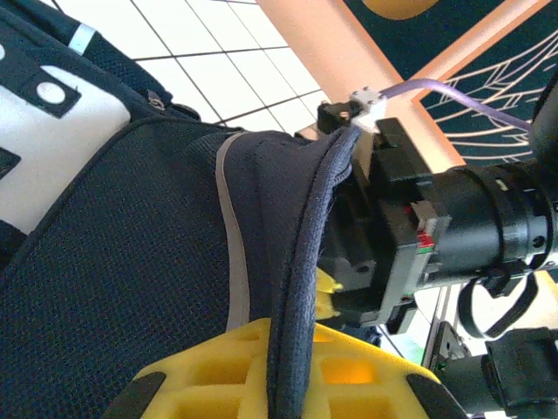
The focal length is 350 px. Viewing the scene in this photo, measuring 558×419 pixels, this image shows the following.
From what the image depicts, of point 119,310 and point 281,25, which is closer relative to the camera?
point 119,310

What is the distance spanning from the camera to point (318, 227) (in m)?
0.074

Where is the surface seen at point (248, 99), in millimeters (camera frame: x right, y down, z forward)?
(-41, -154, 477)

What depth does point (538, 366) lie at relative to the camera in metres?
0.349

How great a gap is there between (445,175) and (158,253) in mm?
142

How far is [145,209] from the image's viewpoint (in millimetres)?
177

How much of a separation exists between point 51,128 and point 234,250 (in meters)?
0.139

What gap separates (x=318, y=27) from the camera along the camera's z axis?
2.151ft

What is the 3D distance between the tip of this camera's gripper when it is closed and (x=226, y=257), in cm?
6.8

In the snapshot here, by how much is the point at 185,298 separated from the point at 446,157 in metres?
0.624

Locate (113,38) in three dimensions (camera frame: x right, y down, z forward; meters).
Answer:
(-0.177, -0.187, 0.370)

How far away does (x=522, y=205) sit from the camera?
15.1cm

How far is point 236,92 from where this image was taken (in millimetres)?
469

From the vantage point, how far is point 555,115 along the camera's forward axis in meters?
0.132

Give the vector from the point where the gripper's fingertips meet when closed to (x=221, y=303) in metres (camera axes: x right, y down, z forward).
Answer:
(-0.025, 0.004, 0.049)

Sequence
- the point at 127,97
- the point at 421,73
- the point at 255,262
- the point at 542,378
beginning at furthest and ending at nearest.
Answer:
1. the point at 421,73
2. the point at 542,378
3. the point at 127,97
4. the point at 255,262

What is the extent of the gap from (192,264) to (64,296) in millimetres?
57

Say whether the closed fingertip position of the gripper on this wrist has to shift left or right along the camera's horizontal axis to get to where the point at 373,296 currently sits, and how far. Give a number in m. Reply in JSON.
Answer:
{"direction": "right", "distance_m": 0.042}

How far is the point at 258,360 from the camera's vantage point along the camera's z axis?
0.069 metres

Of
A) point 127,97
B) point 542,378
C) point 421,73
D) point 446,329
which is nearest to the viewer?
point 127,97

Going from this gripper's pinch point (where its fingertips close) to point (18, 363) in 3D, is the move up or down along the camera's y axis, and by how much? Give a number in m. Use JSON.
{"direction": "down", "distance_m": 0.026}

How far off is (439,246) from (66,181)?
198 millimetres

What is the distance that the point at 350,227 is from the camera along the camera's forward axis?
0.146 meters

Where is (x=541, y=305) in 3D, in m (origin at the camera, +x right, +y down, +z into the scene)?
(0.512, 0.181, 0.661)

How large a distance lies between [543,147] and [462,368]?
0.367 m

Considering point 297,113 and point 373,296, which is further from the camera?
point 297,113

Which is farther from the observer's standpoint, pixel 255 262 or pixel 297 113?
pixel 297 113
